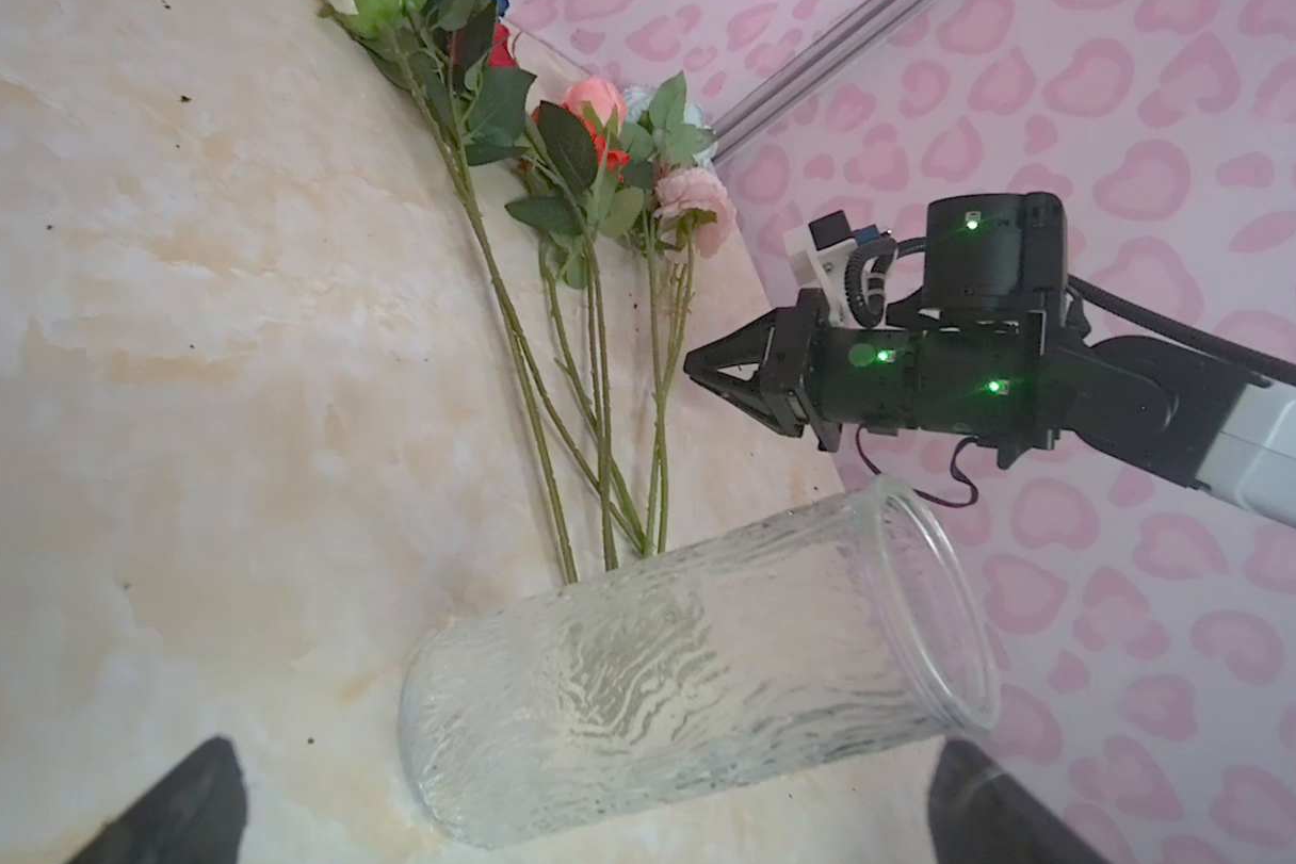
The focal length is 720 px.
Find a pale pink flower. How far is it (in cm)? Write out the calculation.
Position in the image: (687, 189)
Endpoints: (662, 176), (730, 233)
Size in pixels = sqrt((730 - 662)^2 + (233 - 176)^2) = 89 px
True size ≈ 7.4 cm
Depth = focal length * true size / size in pixels = 720 * 7.4 / 89 = 59.9 cm
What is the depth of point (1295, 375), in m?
0.33
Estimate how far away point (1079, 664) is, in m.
0.67
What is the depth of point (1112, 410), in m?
0.34
